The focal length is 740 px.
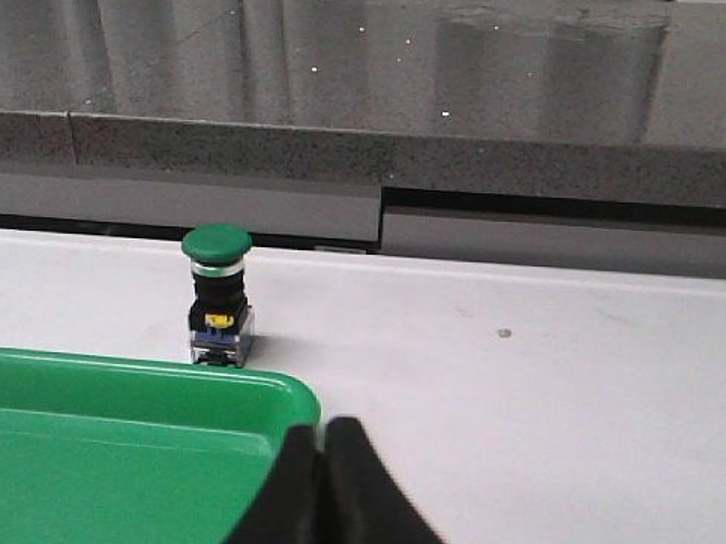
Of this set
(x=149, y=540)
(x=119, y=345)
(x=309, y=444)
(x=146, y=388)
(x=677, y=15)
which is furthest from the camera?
(x=677, y=15)

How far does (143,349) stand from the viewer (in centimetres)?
43.6

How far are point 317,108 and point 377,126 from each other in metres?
0.06

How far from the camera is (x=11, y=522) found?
1.035 ft

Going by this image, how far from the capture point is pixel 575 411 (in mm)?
406

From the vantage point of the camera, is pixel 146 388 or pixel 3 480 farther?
pixel 146 388

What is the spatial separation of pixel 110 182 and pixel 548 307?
329mm

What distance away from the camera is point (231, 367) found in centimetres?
37.9

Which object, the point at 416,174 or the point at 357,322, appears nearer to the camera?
the point at 357,322

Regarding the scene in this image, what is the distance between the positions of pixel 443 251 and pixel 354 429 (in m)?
0.45

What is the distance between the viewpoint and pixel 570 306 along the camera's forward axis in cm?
50.0

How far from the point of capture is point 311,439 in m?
0.10

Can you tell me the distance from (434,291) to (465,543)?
21.4cm

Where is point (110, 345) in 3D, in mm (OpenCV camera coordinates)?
(-152, 44, 438)

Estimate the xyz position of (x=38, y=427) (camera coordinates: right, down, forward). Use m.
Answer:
(-0.166, 0.080, 0.370)

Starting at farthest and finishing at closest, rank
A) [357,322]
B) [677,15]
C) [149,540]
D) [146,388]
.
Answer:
1. [677,15]
2. [357,322]
3. [146,388]
4. [149,540]

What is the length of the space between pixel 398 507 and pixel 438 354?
0.36 m

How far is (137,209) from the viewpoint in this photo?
0.56 m

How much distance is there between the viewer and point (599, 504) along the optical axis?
13.69 inches

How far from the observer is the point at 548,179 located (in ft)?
1.66

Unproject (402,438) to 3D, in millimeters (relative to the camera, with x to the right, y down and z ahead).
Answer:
(20, 85, 379)

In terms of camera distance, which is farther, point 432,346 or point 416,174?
point 416,174

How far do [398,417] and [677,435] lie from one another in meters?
0.14
